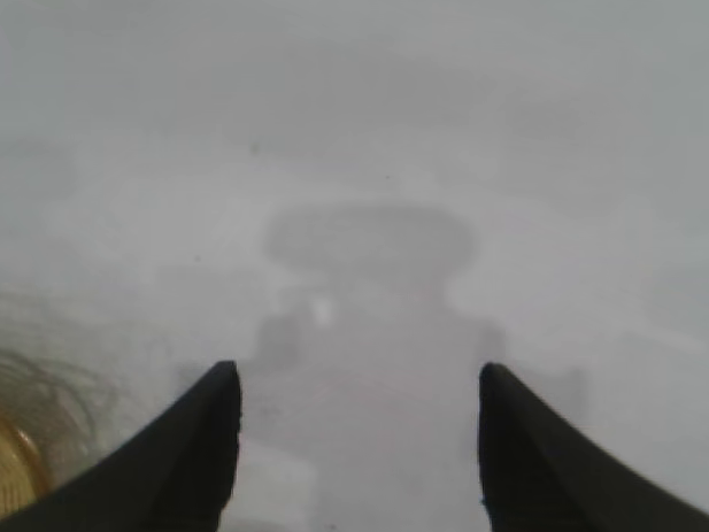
(1) Say the depth of the spot at (347, 136).
Solution: 269mm.
(2) Could you tell me how far apart the spot at (99, 155) and the spot at (423, 511) really are?
Solution: 213mm.
(3) is the spot at (133, 162) further away than 110mm from cam
Solution: Yes.
(4) If I'm looking through this camera, how far away is the spot at (419, 7)?
Solution: 274mm.
